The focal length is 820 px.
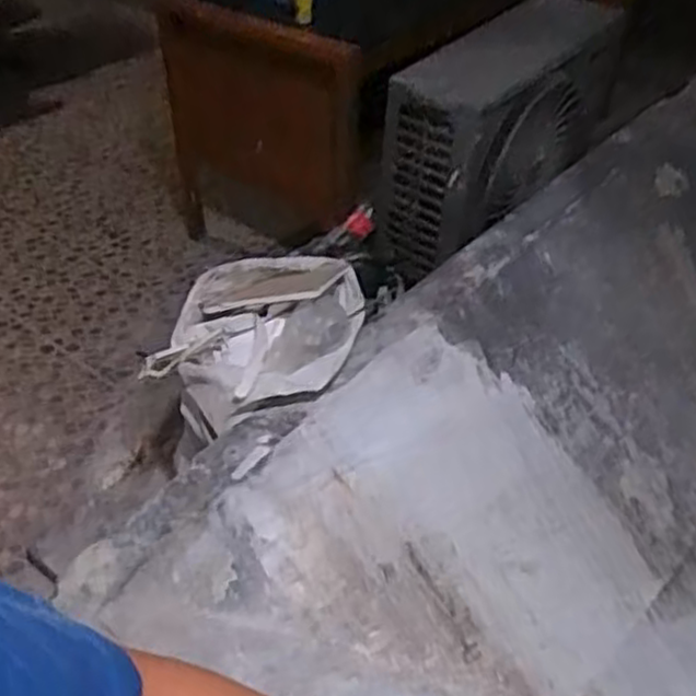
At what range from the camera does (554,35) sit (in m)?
1.700

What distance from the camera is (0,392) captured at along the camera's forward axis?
2047 millimetres

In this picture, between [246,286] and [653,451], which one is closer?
[246,286]

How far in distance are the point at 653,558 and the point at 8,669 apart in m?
1.610

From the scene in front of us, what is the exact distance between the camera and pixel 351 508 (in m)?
1.346

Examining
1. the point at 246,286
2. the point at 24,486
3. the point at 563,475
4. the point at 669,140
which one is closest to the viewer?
the point at 246,286

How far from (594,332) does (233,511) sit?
88.9 cm

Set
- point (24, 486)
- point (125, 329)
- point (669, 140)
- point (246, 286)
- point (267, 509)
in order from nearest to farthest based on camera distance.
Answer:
point (267, 509) → point (246, 286) → point (24, 486) → point (669, 140) → point (125, 329)

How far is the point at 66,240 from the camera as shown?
2469 mm

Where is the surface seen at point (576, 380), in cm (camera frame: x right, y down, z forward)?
(44.7, 6.9, 167.8)

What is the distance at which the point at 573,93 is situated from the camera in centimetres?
176.1

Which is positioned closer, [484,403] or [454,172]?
[484,403]

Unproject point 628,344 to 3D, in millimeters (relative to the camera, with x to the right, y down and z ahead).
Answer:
(582, -2, 1793)

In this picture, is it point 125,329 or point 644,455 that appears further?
point 125,329

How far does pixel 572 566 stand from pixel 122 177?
1.998m

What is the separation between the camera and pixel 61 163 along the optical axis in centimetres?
270.0

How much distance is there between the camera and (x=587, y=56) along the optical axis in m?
1.743

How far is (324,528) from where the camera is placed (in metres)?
1.307

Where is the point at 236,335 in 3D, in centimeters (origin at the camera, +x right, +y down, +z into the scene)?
(-18.8, -2.0, 137.9)

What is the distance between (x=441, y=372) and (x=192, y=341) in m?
0.449

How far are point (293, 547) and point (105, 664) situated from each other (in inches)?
35.53

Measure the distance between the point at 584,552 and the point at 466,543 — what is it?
28.1cm

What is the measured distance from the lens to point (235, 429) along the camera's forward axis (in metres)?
1.319
